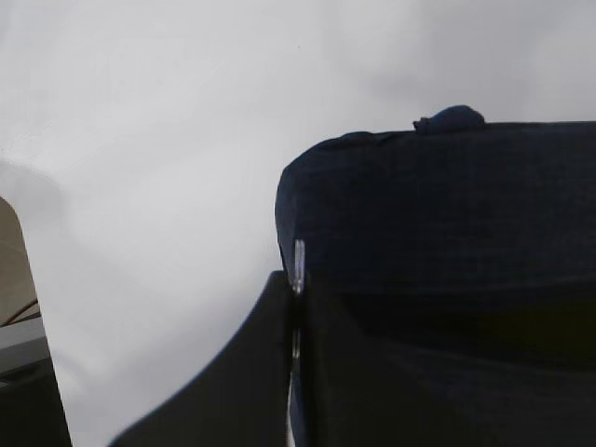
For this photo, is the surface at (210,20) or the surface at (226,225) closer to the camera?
the surface at (226,225)
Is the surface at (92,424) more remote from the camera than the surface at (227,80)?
no
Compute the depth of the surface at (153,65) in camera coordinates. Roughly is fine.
around 40 cm
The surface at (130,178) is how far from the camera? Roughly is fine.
around 38 cm
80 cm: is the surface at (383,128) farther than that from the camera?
no
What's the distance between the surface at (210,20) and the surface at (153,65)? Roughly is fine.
around 6 cm
